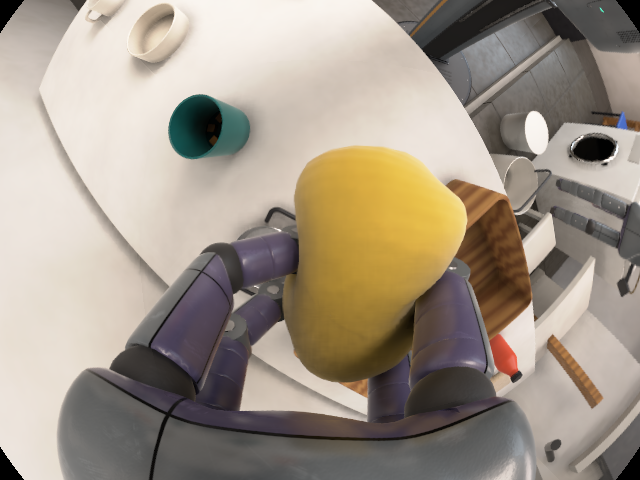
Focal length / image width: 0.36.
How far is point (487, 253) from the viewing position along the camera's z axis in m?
0.49

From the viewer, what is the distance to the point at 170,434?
20 millimetres

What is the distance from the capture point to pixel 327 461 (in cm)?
1.8

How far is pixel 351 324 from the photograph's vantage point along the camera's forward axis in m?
0.07

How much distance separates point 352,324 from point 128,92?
66.3 cm

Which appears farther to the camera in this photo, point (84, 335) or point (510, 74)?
point (510, 74)

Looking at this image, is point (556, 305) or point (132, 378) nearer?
point (132, 378)

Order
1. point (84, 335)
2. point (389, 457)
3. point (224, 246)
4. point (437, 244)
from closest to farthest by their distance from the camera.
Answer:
point (389, 457), point (437, 244), point (224, 246), point (84, 335)

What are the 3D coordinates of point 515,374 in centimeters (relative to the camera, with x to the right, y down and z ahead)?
(64.6, 44.4, 46.7)

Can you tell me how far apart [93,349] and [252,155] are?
534mm

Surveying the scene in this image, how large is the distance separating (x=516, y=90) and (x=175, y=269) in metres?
2.07

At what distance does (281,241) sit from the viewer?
3.94 inches

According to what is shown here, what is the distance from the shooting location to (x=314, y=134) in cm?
40.1

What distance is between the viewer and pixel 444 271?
0.235 feet

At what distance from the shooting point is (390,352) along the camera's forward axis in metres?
0.07

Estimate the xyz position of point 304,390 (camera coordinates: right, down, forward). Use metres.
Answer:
(-0.056, 0.547, 0.710)

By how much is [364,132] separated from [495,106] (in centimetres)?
134.0

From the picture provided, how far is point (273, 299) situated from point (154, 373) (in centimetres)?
9.8

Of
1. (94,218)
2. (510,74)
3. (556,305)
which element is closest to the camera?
(94,218)

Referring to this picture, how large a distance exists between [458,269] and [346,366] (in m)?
0.06

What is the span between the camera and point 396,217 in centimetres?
6.1

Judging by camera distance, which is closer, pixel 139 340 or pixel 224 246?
pixel 139 340

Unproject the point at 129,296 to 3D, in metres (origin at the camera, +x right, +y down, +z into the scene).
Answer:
(-0.480, 0.142, 0.427)
